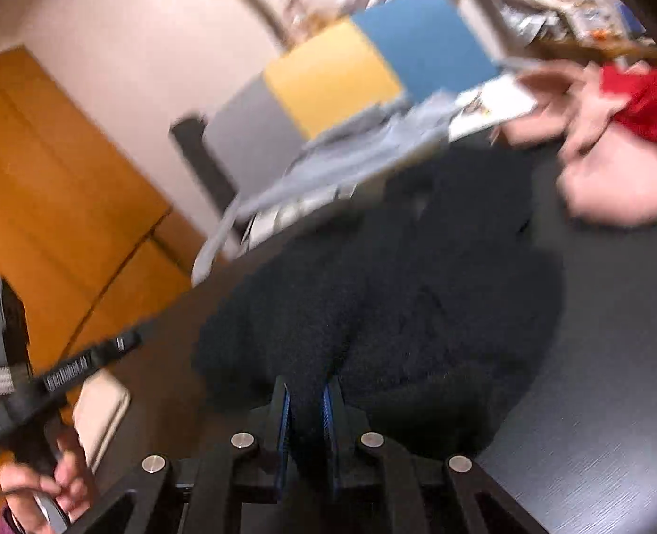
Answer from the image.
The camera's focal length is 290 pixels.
1. i need the depth for the surface at [259, 137]
~103.8 cm
2. i need the depth for the surface at [299, 147]
~103.0 cm
3. i need the depth for the surface at [404, 66]
~80.5 cm
4. i need the depth for the surface at [77, 169]
~98.1 cm
5. i need the depth for the surface at [132, 255]
~114.3 cm
6. i need the depth for the surface at [256, 155]
~107.6 cm
7. Please report the distance between the lens and the surface at [196, 170].
~123.3 cm
8. What's the as-the-crow-flies distance from the surface at [132, 255] to the surface at [196, 170]?
~50.5 cm
